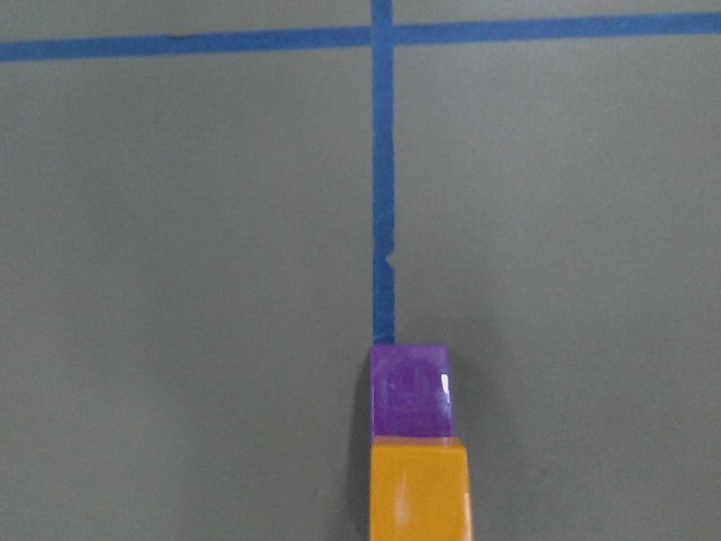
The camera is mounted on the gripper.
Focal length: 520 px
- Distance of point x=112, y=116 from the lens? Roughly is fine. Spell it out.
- twenty-five centimetres
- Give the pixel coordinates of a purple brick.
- x=412, y=389
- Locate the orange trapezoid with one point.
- x=417, y=491
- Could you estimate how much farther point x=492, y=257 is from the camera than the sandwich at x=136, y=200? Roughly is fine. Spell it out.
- not in the image
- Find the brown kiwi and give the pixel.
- no brown kiwi in view
